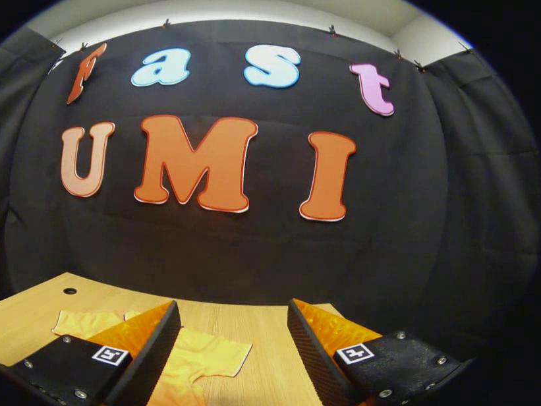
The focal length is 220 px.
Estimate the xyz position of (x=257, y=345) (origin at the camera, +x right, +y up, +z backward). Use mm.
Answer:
(-13, -405, -423)

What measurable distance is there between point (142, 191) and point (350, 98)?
81.4 cm

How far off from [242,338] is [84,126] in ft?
3.134

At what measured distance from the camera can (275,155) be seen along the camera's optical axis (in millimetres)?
627

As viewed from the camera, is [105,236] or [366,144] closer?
[105,236]

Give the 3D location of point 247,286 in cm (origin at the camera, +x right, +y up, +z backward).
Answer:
(-6.8, -31.8, -65.9)

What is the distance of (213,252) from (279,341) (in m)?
0.365

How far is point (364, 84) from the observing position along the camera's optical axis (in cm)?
67.8

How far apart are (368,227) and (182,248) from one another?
25.44 inches

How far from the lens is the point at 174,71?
555 mm

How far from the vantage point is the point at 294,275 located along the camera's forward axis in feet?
2.241

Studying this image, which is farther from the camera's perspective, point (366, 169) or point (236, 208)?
point (366, 169)

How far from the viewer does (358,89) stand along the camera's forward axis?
672 millimetres

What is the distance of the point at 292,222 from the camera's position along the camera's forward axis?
0.657 m

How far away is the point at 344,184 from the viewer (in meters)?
0.678

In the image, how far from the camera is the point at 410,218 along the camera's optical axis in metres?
0.761

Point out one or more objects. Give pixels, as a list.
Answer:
- shirt (176, 390)

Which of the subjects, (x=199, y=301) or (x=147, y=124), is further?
(x=199, y=301)
